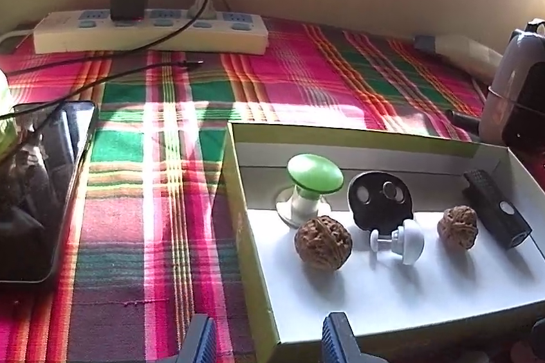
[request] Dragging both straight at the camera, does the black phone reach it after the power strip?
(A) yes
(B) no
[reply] B
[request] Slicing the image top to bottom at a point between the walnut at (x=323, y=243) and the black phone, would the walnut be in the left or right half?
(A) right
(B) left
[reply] A
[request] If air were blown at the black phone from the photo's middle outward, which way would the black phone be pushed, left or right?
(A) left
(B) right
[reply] A
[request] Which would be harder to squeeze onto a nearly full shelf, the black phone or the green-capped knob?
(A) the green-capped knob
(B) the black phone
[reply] B
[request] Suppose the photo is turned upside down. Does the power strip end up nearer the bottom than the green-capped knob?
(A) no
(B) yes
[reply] B
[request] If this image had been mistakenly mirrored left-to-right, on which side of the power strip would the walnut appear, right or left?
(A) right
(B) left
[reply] B
